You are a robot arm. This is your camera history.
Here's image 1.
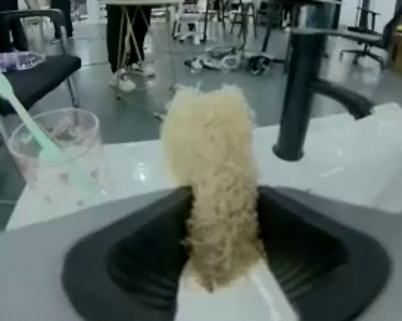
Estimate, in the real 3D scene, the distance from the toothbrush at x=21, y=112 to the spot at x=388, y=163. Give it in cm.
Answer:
The toothbrush at x=21, y=112 and the spot at x=388, y=163 sit about 49.5 cm from each other.
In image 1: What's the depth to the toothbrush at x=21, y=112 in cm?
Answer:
The distance from the camera to the toothbrush at x=21, y=112 is 20.8 cm.
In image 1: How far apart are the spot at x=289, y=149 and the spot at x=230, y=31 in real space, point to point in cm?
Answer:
The spot at x=289, y=149 and the spot at x=230, y=31 are 438.7 cm apart.
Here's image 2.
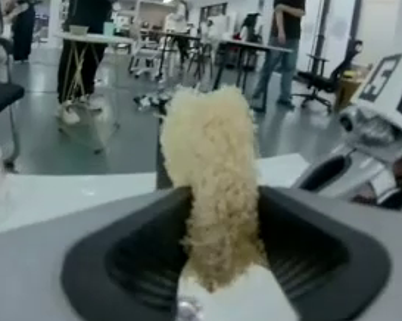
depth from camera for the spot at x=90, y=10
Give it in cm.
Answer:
The spot at x=90, y=10 appears at a camera distance of 132.4 cm.
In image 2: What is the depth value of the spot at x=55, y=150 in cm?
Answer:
The estimated depth of the spot at x=55, y=150 from the camera is 130.2 cm.
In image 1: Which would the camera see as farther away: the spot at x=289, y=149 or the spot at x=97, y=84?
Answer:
Ranking the spot at x=289, y=149 and the spot at x=97, y=84 by depth, the farther comes out as the spot at x=97, y=84.
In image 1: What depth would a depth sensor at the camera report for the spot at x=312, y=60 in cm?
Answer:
The spot at x=312, y=60 appears at a camera distance of 22.3 cm.
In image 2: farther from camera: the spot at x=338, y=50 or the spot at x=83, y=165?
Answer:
Between the spot at x=338, y=50 and the spot at x=83, y=165, the more distant from the lens is the spot at x=338, y=50.
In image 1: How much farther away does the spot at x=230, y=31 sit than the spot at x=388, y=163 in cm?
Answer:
From the viewpoint, the spot at x=230, y=31 is farther than the spot at x=388, y=163 by approximately 357.5 cm.
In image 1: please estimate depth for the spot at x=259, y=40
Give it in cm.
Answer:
From the look of it, the spot at x=259, y=40 is 330.2 cm from the camera.
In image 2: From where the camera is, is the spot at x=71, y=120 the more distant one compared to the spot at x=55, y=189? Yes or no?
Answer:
Yes
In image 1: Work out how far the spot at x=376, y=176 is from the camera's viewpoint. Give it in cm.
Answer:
The range from the camera to the spot at x=376, y=176 is 28.1 cm.
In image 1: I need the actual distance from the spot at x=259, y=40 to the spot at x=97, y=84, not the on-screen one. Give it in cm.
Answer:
The actual distance between the spot at x=259, y=40 and the spot at x=97, y=84 is close to 284.0 cm.
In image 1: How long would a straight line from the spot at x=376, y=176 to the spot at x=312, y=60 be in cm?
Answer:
A string stretched from the spot at x=376, y=176 to the spot at x=312, y=60 would measure 19.7 cm.
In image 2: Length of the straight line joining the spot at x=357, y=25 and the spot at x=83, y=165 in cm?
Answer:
The vector from the spot at x=357, y=25 to the spot at x=83, y=165 has a length of 492.1 cm.
